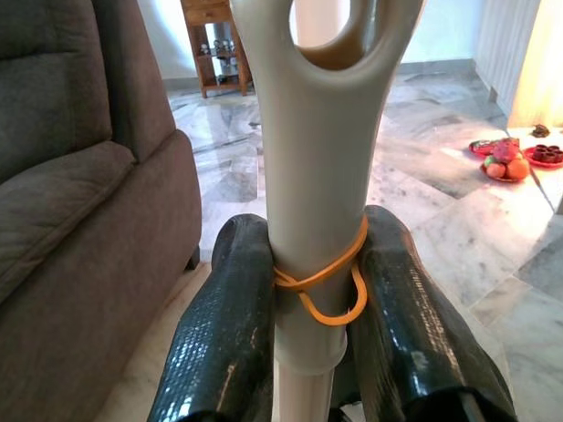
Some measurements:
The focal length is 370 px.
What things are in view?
A pale pole with an orange band, black gripper fingers, a brown sofa, a wooden stand, and red plates with fruit on a marble-look floor.

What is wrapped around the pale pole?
An orange band

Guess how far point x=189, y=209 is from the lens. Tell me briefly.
I'd estimate 1.069 metres.

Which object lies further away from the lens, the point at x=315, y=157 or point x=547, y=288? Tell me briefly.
I think point x=547, y=288.

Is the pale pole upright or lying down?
The pale pole is upright.

